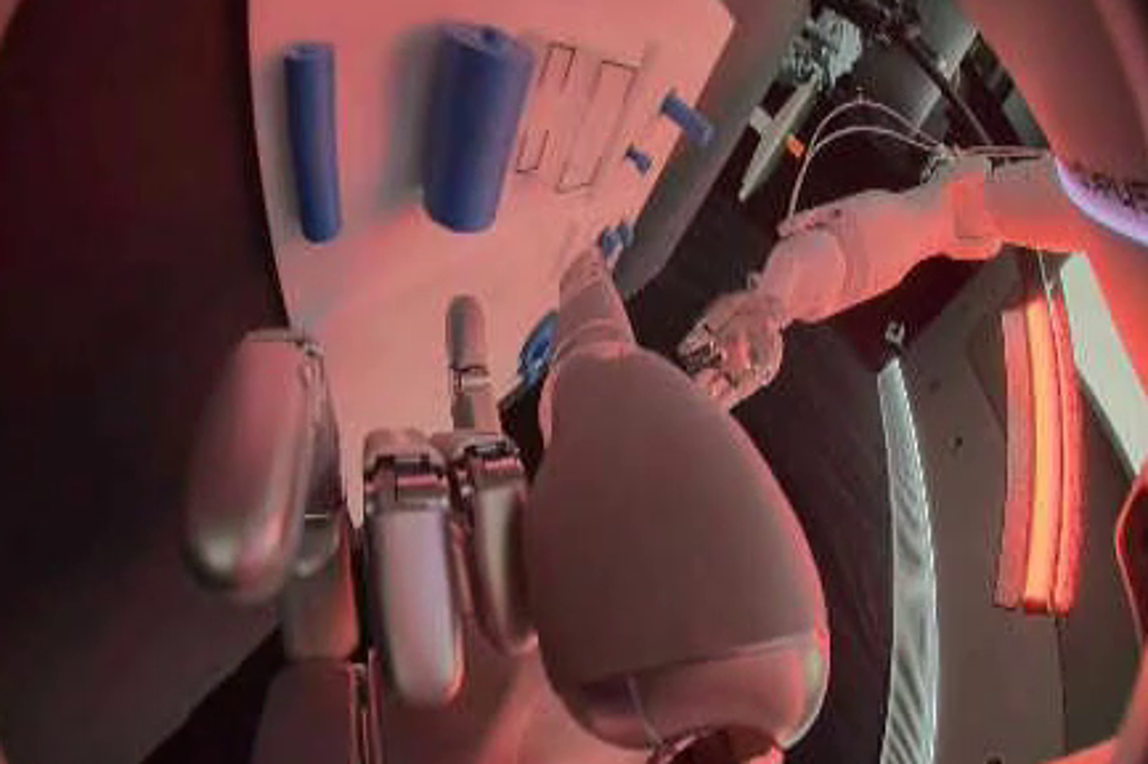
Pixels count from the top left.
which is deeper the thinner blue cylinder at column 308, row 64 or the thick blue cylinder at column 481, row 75 thick blue cylinder
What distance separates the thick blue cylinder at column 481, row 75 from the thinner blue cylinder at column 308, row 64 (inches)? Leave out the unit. 2.0
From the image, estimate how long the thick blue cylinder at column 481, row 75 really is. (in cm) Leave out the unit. 6.2
